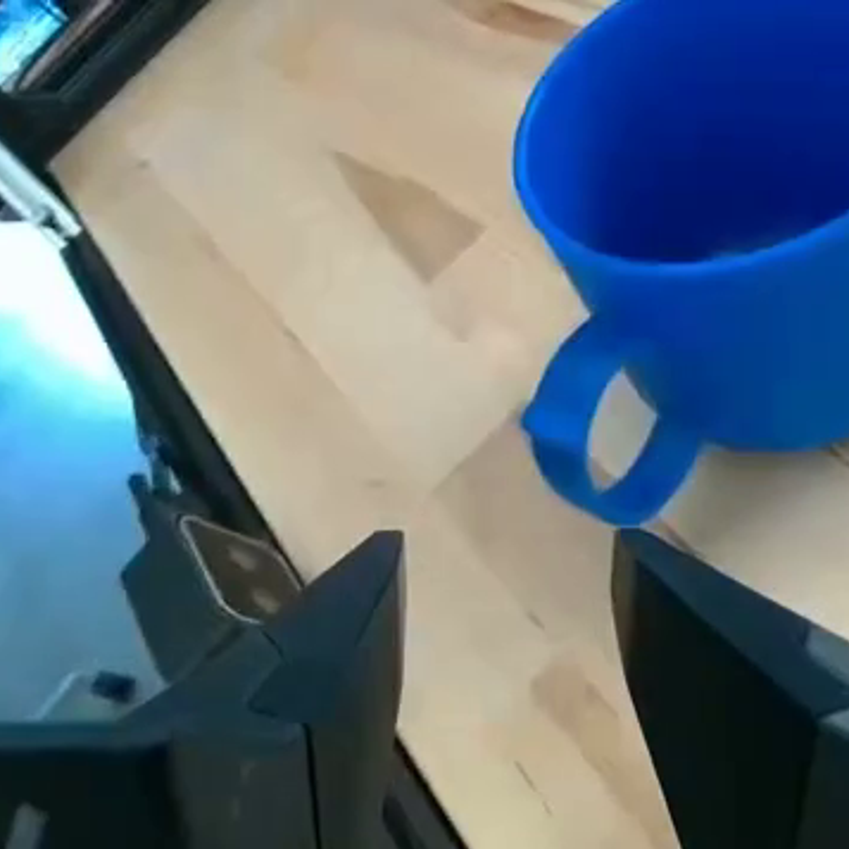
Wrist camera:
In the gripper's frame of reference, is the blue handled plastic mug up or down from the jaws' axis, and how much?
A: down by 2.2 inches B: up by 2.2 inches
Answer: B
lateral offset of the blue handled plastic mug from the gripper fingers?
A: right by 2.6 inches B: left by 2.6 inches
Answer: A
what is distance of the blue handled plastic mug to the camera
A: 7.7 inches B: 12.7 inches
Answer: A
